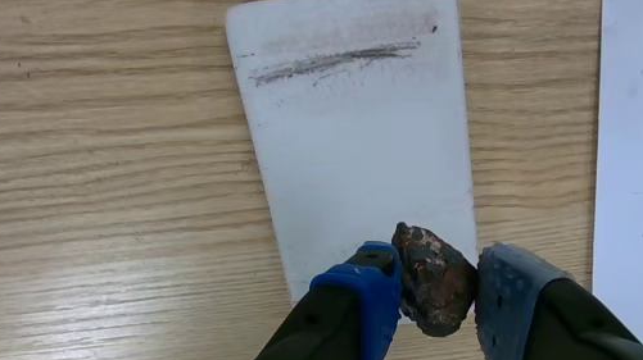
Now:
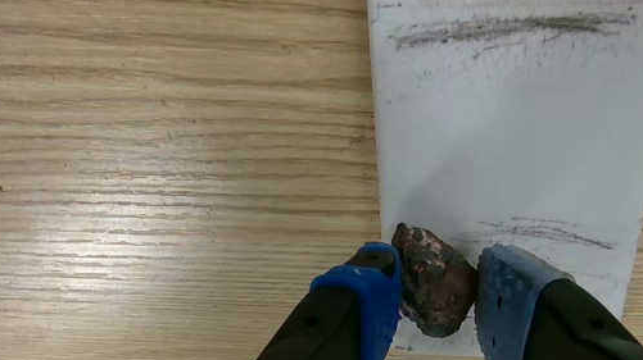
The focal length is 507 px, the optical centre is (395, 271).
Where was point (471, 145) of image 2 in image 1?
[327, 150]
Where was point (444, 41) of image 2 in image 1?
[290, 76]
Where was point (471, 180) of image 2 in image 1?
[333, 177]
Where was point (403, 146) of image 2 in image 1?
[276, 158]
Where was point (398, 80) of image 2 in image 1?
[262, 108]
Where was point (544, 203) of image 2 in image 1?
[392, 188]
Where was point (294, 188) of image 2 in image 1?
[204, 209]
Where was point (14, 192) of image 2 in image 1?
out of view
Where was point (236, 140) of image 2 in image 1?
[153, 175]
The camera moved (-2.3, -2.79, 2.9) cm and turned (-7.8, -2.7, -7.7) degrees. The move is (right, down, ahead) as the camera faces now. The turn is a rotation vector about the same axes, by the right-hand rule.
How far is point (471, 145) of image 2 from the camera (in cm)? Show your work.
Same point in image 1: (327, 150)
Lens distortion: small
Corrected for the turn = (327, 150) rotated by (7.8, 2.7, 7.7) degrees = (371, 68)
Shift in x = 371 - 471 = -100 px
Pixels from centre = 371 - 395 = -24 px
Depth = (focal length · move right - pixels from centre · move ahead) / shift = (507 · (-2.3) - (-24) · 2.9) / (-100) = (-1166.1 - (-69.6)) / (-100) = -1096.5 / (-100) = 11.0 cm
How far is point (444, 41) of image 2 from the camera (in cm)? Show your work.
Same point in image 1: (290, 76)
Lens distortion: small
Corrected for the turn = (290, 76) rotated by (7.8, 2.7, 7.7) degrees = (342, -18)
Shift in x = 342 - 444 = -102 px
Pixels from centre = 342 - 395 = -53 px
Depth = (focal length · move right - pixels from centre · move ahead) / shift = (507 · (-2.3) - (-53) · 2.9) / (-102) = (-1166.1 - (-153.7)) / (-102) = -1012.4 / (-102) = 9.9 cm
